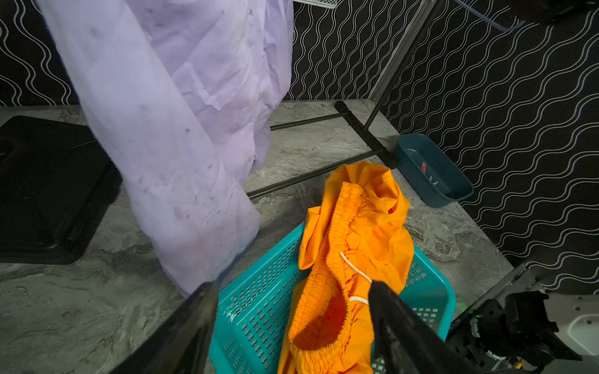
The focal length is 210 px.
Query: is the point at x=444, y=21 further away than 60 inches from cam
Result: Nope.
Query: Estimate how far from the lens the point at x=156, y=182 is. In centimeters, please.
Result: 14.1 centimeters.
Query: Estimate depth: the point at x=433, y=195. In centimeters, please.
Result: 59.8 centimeters.
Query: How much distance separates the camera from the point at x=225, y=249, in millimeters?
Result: 249 millimeters.
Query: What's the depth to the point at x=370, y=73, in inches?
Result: 33.9 inches.
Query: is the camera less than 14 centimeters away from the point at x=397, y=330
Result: Yep.
